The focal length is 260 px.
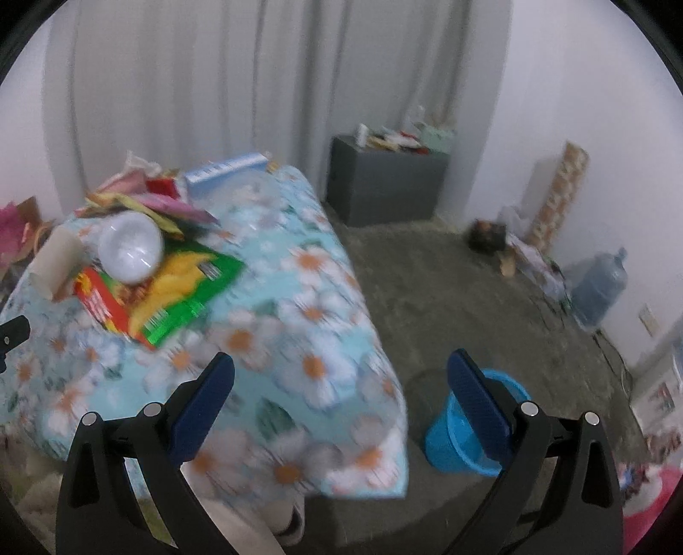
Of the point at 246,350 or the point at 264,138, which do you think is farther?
the point at 264,138

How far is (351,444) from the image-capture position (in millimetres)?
158

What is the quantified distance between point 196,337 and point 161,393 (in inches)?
2.37

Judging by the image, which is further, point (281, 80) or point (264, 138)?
point (264, 138)

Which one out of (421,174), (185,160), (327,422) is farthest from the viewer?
(421,174)

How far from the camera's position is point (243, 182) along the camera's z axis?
367mm

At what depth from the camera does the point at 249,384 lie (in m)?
0.176

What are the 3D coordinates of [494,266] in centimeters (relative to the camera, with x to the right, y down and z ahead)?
(82.6, -8.4, 121.1)

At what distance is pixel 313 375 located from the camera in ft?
0.628

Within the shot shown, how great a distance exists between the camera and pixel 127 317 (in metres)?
0.184

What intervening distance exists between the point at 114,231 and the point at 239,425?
185mm

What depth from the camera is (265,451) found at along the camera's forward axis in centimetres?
14.3

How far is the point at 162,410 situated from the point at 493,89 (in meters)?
1.557

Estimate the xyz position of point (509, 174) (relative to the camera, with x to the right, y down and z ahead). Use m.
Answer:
(1.031, -0.647, 1.243)

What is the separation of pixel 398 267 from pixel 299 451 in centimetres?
101.7

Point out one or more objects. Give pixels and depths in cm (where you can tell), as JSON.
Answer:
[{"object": "water jug", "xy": [598, 286]}, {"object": "blue mesh bin", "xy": [465, 431]}, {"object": "chip bag", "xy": [170, 294], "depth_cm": 21.2}, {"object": "grey cabinet", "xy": [384, 183], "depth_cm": 118.3}]

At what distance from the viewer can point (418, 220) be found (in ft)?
4.696

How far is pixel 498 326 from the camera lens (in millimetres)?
904
